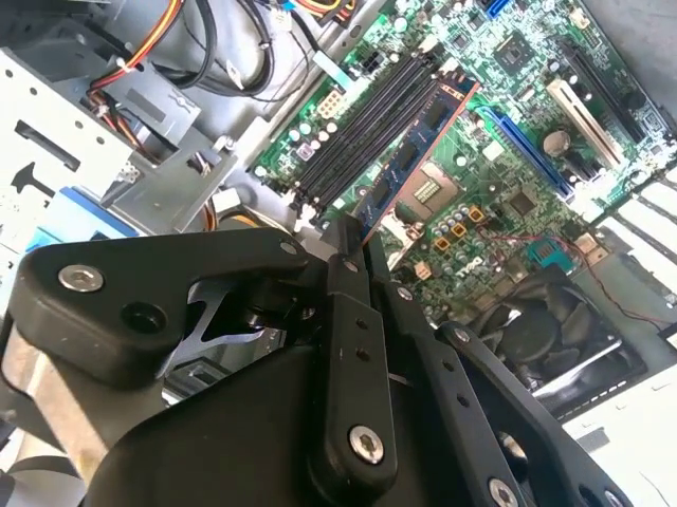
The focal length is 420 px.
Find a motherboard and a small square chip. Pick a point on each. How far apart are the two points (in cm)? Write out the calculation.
Motherboard: pixel (557, 134), depth ~ 31.3 cm
Small square chip: pixel (513, 53), depth ~ 29.2 cm
Difference in the image plane ~ 6.7 cm
Depth difference = 31.3 - 29.2 = 2.1 cm
Straight-line distance = sqrt(difference in the image plane**2 + depth difference**2) = sqrt(6.7**2 + 2.1**2) = 7.0 cm
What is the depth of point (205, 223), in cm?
32.5
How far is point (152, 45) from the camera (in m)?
0.255
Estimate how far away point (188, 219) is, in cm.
23.0
